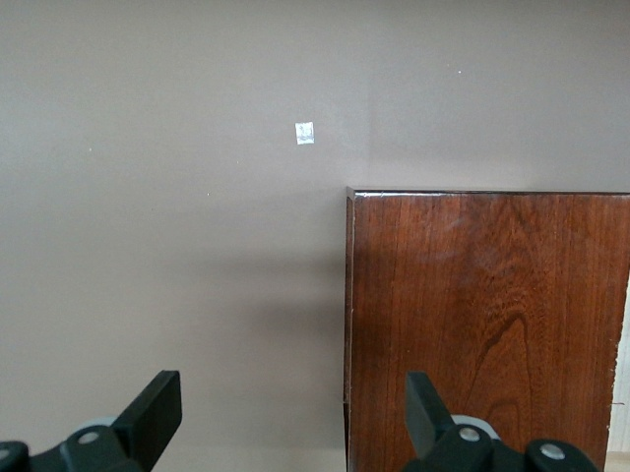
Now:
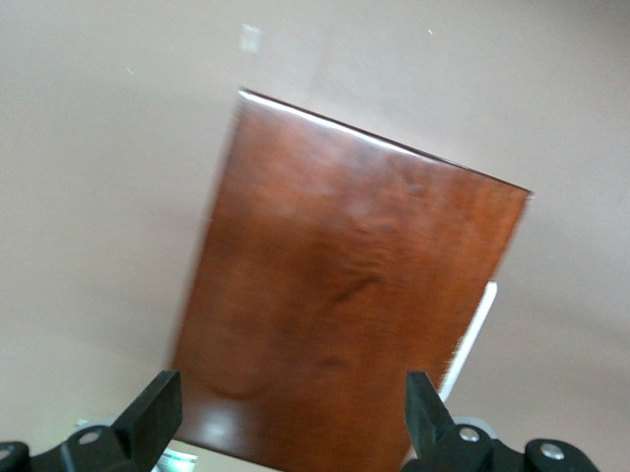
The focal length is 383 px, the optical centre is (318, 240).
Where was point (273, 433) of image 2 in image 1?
out of view
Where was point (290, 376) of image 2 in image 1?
hidden
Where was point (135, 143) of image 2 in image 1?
[228, 252]
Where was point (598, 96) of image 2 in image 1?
out of view
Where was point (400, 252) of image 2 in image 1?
[532, 285]
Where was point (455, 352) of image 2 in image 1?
[617, 358]
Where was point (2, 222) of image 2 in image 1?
[132, 358]
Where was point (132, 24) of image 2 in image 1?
[201, 154]
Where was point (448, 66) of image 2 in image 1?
[486, 95]
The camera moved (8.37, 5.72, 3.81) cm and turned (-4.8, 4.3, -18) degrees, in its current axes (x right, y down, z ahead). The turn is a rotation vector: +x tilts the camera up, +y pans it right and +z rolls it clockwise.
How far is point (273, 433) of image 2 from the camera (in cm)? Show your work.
Same point in image 1: out of view, so can't triangulate
Depth ~ 37.6 cm
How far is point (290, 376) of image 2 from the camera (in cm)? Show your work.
Same point in image 1: hidden, so can't triangulate
Depth ~ 36.1 cm
